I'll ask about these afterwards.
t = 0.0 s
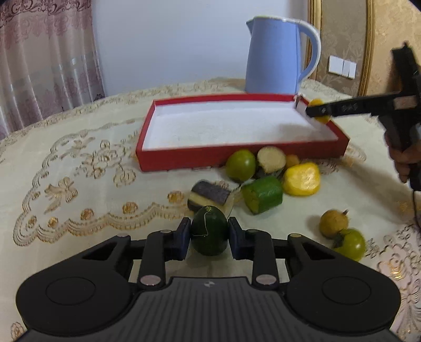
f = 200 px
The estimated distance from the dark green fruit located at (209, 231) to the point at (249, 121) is 27.2 cm.
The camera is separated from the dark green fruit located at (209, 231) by 12.9 cm.
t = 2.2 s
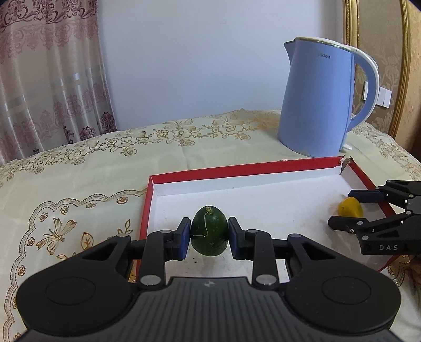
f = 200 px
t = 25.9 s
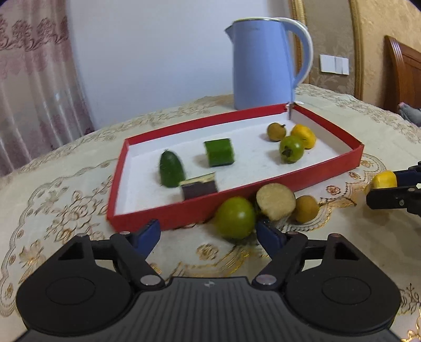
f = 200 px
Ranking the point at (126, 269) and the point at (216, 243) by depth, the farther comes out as the point at (216, 243).
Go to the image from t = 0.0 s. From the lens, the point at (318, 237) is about 16.7 cm away.
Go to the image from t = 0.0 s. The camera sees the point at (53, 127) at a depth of 39.0 cm.
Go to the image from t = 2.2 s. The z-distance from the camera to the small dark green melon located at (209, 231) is 12.9 cm.
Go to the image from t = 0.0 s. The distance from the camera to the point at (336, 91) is 63.1 cm.
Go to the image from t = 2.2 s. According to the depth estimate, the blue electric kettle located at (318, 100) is 29.7 cm from the camera.
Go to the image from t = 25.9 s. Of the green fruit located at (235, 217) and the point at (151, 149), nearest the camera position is the green fruit located at (235, 217).
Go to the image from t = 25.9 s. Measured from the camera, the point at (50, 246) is 16.7 cm away.
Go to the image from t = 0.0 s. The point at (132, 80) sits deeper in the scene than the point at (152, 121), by 75.0 cm.
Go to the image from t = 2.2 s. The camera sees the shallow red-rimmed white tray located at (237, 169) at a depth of 26.5 cm.
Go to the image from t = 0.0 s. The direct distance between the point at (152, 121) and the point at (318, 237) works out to 31.5 cm.
